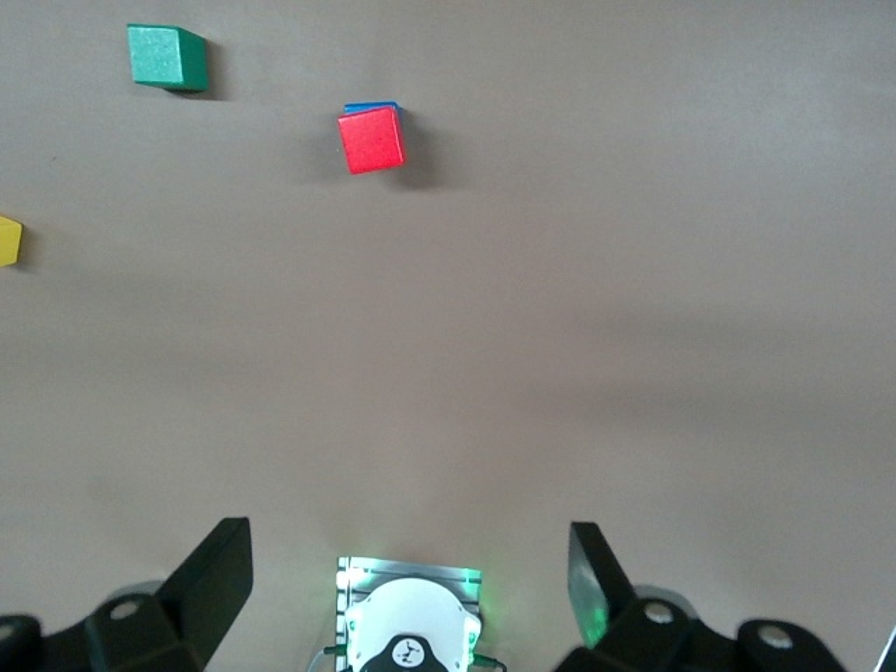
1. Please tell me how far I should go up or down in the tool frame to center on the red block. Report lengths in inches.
up 7.9 in
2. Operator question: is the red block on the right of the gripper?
no
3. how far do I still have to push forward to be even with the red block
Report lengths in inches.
13.1 in
